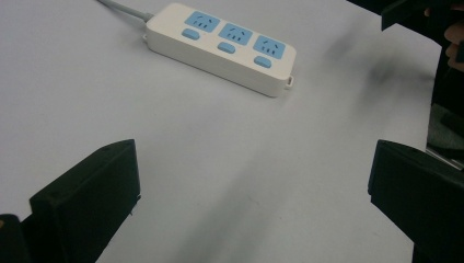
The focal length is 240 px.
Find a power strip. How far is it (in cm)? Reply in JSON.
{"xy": [188, 35], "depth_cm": 25.5}
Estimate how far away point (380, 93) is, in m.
0.314
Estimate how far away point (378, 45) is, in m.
0.387
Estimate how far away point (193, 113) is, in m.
0.235
